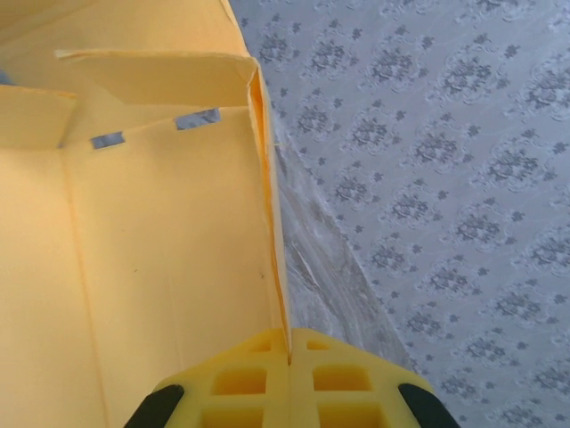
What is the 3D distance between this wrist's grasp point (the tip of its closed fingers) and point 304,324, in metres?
0.31

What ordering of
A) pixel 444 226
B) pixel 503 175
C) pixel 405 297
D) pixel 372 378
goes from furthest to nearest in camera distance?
1. pixel 405 297
2. pixel 444 226
3. pixel 503 175
4. pixel 372 378

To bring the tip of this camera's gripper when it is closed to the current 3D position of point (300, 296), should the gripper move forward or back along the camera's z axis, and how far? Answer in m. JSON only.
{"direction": "forward", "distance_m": 0.304}

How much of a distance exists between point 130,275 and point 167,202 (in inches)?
1.15

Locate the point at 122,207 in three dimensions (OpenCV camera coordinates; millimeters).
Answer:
(-57, -2, 121)

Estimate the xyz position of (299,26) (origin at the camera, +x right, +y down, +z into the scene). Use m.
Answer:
(0.018, -0.254, 0.467)

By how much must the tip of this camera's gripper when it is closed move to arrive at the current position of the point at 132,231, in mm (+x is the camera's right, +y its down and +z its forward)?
(-55, -29, 29)

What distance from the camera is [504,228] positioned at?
42.7 centimetres

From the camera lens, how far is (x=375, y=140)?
0.47m

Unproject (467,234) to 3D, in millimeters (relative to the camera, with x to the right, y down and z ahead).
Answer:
(236, 26, 451)

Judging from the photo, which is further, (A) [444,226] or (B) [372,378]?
(A) [444,226]

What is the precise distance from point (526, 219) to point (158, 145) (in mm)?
444

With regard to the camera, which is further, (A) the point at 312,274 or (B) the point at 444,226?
(B) the point at 444,226

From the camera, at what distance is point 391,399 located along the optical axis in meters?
0.06

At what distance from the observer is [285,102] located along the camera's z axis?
51.4cm

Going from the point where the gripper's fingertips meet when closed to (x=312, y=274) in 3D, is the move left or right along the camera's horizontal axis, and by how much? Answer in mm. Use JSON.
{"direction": "right", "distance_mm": 31}

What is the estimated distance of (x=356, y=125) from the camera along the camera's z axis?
1.556 feet

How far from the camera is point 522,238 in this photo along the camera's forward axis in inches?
16.58

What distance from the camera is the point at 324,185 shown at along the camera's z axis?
528 millimetres

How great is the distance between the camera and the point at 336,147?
50.0 centimetres

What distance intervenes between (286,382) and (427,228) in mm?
452

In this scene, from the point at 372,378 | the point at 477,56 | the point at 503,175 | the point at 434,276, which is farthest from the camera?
the point at 434,276

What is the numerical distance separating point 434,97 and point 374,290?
0.29 metres

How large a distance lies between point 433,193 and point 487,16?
205mm

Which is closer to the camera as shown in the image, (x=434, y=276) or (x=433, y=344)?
(x=434, y=276)

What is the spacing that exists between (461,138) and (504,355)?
0.31 m

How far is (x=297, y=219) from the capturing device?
0.45 meters
